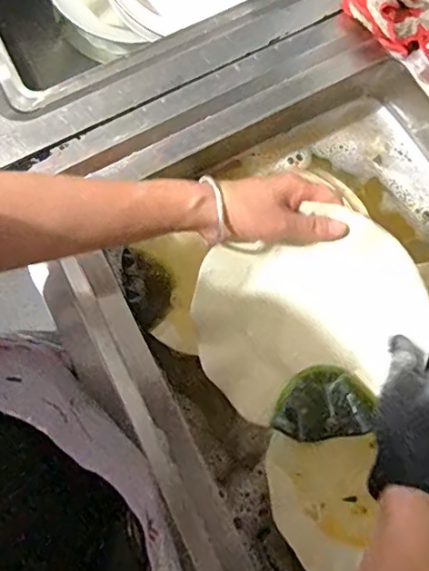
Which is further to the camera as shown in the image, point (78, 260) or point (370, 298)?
point (78, 260)

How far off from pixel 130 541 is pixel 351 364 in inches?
11.13

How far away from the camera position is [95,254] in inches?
23.28

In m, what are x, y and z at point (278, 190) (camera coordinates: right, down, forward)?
(0.055, -0.083, 0.454)

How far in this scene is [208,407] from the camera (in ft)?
2.09

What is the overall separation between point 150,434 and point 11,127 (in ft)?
1.15

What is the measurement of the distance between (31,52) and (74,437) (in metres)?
0.60

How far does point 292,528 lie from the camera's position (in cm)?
59.7

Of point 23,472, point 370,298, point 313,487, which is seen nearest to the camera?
point 23,472

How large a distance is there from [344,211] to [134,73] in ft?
0.95

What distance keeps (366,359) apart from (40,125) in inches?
16.19

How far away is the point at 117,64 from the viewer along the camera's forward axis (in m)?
0.58

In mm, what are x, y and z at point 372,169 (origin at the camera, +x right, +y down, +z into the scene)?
(204, -151, 677)

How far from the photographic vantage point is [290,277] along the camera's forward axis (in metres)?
0.52

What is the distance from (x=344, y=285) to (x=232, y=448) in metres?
0.24

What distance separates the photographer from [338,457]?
2.049 ft

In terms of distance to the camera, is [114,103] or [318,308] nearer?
[318,308]

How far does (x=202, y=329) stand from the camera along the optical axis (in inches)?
20.88

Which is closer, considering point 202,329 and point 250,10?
point 202,329

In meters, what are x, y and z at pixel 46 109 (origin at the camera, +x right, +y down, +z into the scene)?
(-0.188, -0.197, 0.568)

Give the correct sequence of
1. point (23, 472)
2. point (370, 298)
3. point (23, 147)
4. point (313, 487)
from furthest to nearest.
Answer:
1. point (313, 487)
2. point (23, 147)
3. point (370, 298)
4. point (23, 472)

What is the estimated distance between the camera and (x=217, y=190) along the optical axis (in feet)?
1.46

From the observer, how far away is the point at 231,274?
1.695 feet
